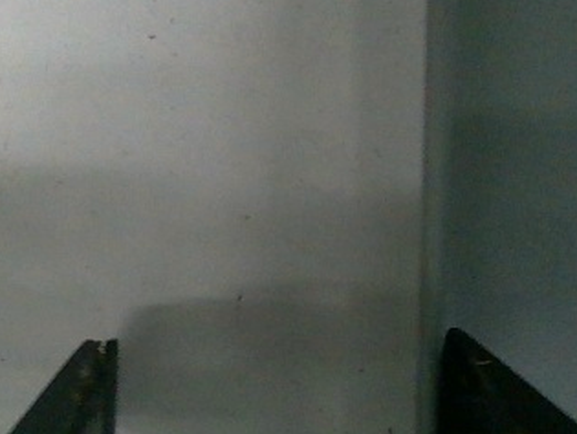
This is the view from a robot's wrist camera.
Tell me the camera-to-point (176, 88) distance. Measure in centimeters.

approx. 10.5 cm

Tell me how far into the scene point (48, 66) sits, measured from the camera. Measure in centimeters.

approx. 10.2 cm

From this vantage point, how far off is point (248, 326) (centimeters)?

approx. 10.6 cm

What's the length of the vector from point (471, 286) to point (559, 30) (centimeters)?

approx. 4.0 cm

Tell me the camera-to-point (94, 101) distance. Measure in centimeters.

approx. 10.3 cm

